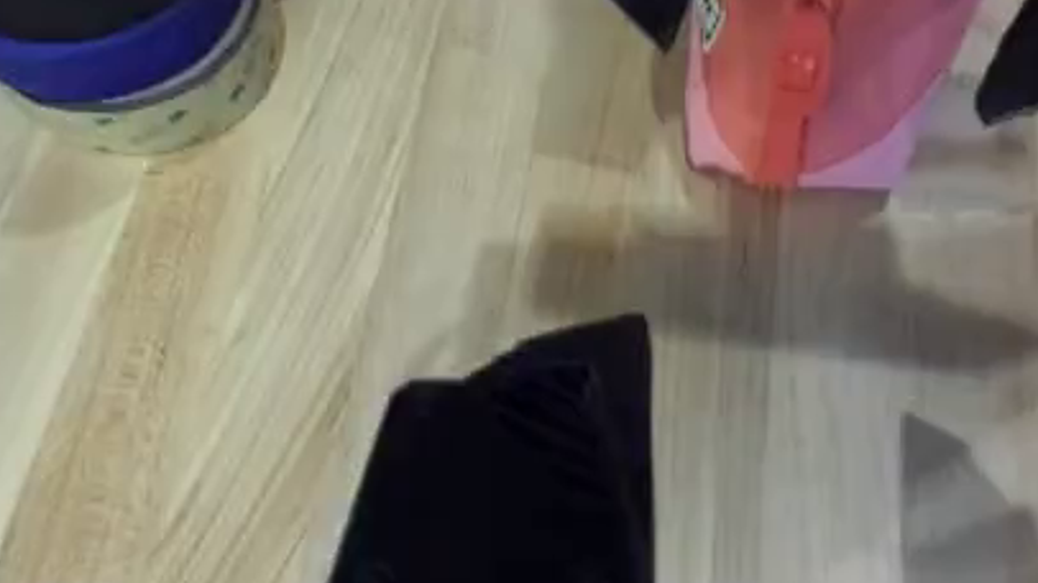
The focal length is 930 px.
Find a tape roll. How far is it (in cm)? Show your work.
Pixel: (185, 111)
Edges: (66, 139), (283, 24)
Apparent size = √((283 - 66)² + (139 - 24)²) = 246 px
Actual size ≈ 8.5 cm
Distance = focal length × actual size / apparent size = 930 × 8.5 / 246 = 32.1 cm
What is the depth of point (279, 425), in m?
0.30
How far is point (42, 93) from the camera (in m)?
0.31
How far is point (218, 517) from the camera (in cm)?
28.6
